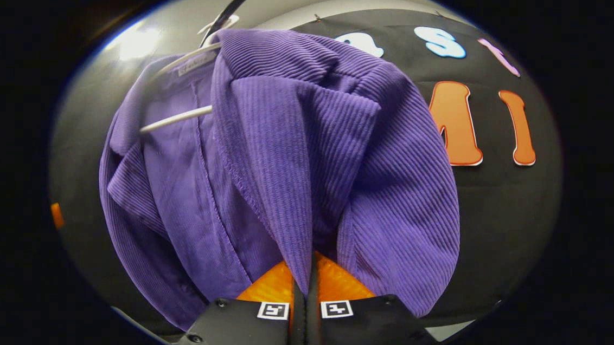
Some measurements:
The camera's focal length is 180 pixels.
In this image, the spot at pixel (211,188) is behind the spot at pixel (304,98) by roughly 5.3cm.
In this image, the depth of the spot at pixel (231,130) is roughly 10.5cm.
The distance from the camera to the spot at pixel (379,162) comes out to 11.8cm.
